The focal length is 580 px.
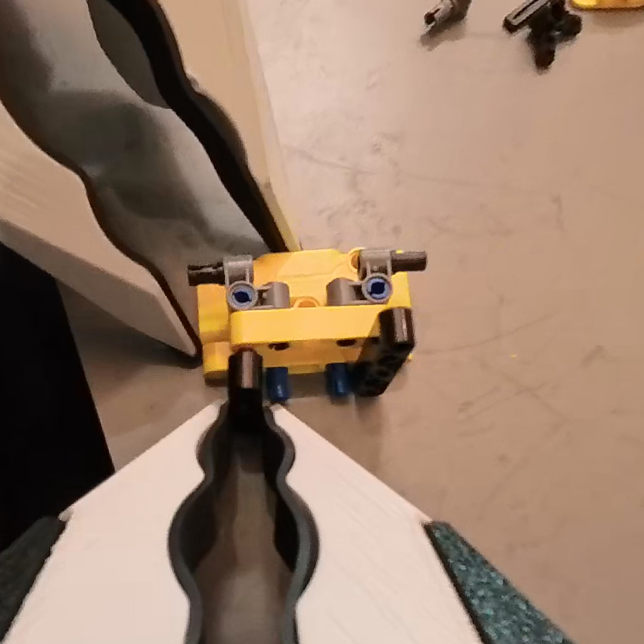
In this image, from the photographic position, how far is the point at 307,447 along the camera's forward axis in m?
0.113

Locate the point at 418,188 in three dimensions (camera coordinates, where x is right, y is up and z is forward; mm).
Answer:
(26, 34, 186)

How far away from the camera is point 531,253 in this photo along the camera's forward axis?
18.0 centimetres

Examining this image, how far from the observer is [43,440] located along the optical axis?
0.156m

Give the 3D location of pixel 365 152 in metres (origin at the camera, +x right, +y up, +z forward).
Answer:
(0.011, 0.045, 0.190)

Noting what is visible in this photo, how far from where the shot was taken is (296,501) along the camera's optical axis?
0.316ft

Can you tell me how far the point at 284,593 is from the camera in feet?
0.443

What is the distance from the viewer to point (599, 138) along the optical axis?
197 mm

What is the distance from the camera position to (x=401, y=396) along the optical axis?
160 millimetres

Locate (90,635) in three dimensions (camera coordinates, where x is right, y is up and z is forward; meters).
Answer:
(-0.030, -0.040, 0.064)

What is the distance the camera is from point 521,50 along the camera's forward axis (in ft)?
0.681

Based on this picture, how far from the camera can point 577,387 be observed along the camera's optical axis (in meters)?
0.165
